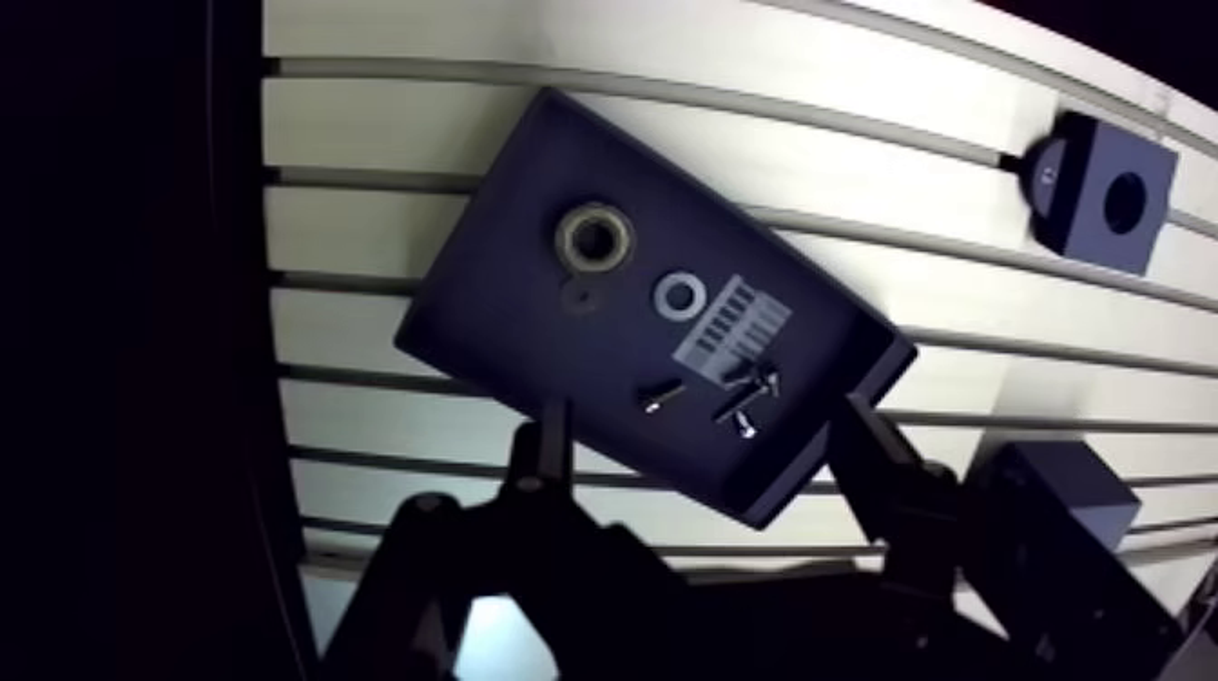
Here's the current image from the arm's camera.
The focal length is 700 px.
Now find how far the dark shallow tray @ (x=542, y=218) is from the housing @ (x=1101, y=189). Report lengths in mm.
It's about 282 millimeters.
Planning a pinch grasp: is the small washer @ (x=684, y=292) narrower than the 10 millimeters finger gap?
no
